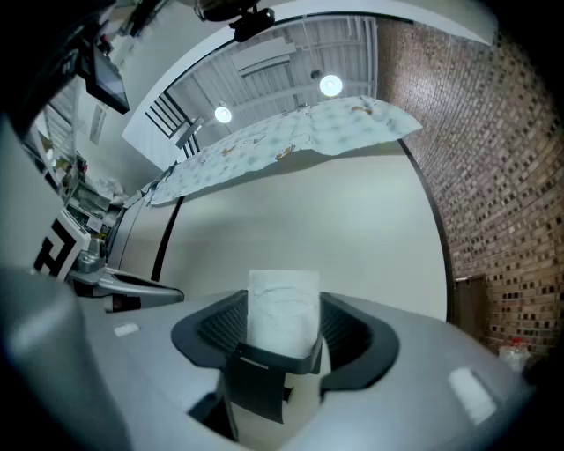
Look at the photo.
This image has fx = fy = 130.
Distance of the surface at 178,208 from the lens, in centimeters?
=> Around 53.3 cm.
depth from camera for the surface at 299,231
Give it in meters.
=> I'd say 0.266 m.
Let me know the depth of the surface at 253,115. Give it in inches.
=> Maybe 122.1 in.
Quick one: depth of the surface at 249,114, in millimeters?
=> 3079 mm, roughly.
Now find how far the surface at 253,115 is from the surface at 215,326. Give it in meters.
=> Approximately 4.418 m.
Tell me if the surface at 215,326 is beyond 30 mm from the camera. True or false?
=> True.
